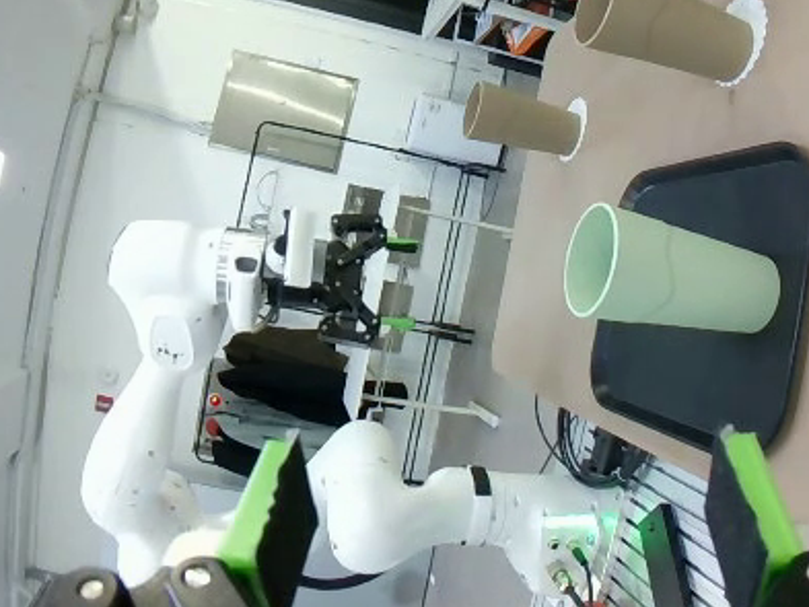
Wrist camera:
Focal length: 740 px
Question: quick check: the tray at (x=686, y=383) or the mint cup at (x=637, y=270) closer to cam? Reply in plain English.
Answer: When the tray at (x=686, y=383) and the mint cup at (x=637, y=270) are compared by distance to the camera, the closer is the mint cup.

